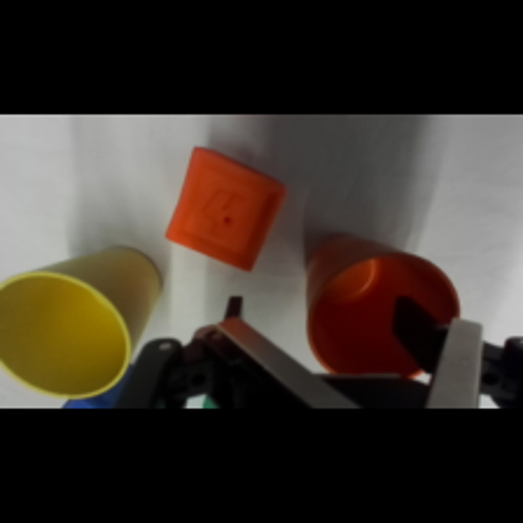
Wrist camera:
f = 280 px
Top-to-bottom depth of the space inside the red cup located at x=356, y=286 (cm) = 8
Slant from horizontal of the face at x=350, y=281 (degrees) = 1
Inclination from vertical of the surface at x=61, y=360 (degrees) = 6
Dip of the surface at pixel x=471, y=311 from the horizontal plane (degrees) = 0
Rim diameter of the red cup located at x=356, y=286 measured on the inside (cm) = 7
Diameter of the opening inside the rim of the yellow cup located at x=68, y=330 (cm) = 7
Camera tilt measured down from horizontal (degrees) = 72
